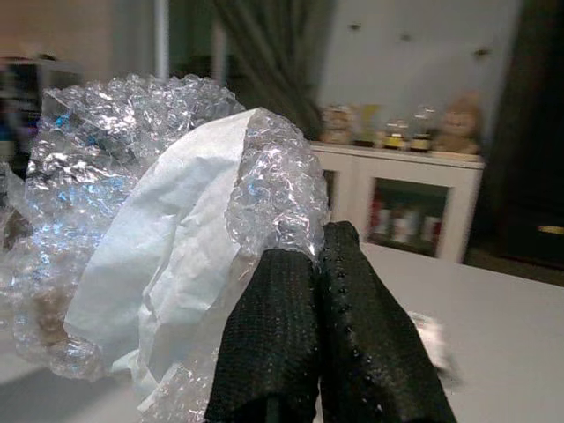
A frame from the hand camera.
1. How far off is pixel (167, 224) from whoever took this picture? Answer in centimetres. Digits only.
11.0
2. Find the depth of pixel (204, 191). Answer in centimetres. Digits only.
10.8
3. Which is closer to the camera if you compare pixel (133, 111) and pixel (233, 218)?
pixel (233, 218)
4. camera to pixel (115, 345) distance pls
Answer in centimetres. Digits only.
11.2
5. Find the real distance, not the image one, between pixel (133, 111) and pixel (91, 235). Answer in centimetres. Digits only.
4.6
